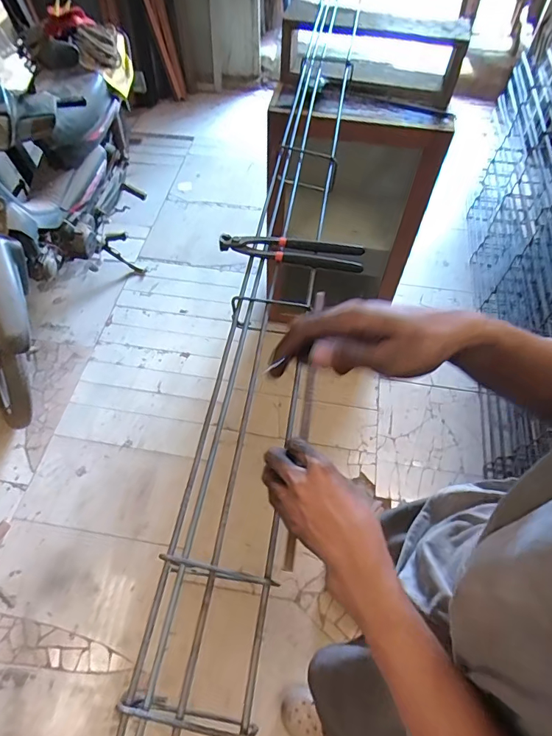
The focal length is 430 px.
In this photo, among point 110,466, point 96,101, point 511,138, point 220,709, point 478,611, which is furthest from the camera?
point 511,138

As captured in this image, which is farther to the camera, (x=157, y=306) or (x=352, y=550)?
(x=157, y=306)

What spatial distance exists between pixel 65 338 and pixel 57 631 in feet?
3.699

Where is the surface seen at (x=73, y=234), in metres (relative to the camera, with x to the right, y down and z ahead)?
(-0.850, -0.560, 1.788)

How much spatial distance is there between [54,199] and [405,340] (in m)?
1.833

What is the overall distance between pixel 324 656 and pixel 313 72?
1.275 meters

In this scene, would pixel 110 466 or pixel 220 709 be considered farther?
pixel 110 466

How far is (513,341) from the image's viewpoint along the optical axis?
1.121 ft

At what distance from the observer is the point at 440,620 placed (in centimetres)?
41.4

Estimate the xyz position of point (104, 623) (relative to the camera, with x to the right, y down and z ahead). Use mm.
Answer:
(-523, 779, 1299)

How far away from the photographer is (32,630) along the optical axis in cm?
128.5

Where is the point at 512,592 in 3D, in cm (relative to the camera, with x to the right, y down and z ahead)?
(16.6, 15.7, 29.9)

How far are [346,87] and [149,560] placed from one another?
59.53 inches

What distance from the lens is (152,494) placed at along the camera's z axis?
149.1 cm

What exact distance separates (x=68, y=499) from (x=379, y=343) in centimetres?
150.4

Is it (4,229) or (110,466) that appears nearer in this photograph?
(4,229)

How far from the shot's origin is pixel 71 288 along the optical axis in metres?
1.999

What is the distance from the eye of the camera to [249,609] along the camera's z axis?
1321 millimetres

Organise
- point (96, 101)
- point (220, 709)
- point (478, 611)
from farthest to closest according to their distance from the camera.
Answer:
point (96, 101)
point (220, 709)
point (478, 611)

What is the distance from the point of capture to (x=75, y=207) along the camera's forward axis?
1.807 metres

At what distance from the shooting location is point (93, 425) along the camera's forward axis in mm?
1635

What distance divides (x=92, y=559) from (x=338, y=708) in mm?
1030

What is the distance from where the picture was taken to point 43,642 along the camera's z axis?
1.266m
